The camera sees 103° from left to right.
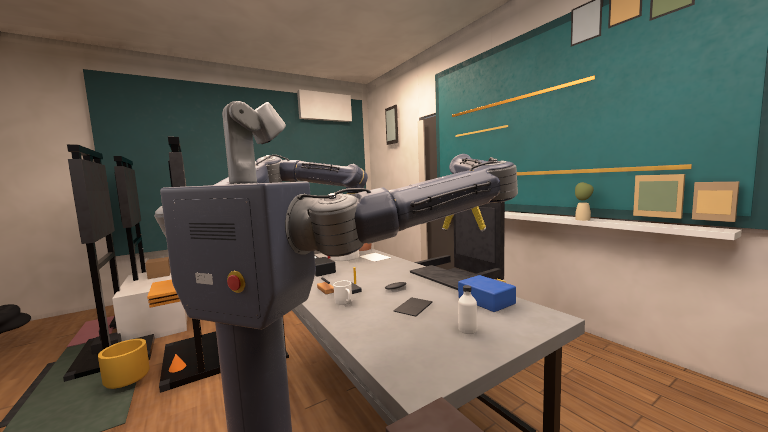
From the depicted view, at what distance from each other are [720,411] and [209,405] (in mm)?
2993

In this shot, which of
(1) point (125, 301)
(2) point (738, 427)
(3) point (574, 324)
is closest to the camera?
(3) point (574, 324)

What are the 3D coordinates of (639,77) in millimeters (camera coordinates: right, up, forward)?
(1749, 948, 2109)

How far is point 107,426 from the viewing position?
178.9 centimetres

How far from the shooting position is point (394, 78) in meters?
4.590

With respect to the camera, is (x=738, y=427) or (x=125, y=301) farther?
(x=125, y=301)

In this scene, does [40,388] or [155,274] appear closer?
[40,388]

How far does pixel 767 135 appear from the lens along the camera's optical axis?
5.504 feet

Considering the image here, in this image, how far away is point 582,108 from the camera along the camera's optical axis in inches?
95.54

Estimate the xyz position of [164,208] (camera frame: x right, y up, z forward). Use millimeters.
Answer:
(-498, 17, 699)

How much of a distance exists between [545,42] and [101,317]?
4.159 m

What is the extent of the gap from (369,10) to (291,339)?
3.170m

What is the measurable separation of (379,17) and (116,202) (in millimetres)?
3624

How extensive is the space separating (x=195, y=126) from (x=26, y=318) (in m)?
2.508

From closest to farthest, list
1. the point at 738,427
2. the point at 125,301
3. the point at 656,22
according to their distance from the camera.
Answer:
the point at 738,427
the point at 656,22
the point at 125,301

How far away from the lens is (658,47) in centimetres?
201.1

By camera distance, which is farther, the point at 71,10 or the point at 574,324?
the point at 71,10

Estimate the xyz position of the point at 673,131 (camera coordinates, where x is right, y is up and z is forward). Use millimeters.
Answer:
(1870, 546, 1990)

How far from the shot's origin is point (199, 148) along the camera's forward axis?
157.10 inches

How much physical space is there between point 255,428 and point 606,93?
286.3 cm

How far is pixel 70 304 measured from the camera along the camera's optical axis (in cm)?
351.9

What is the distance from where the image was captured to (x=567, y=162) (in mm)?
2562

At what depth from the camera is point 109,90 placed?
137.27 inches
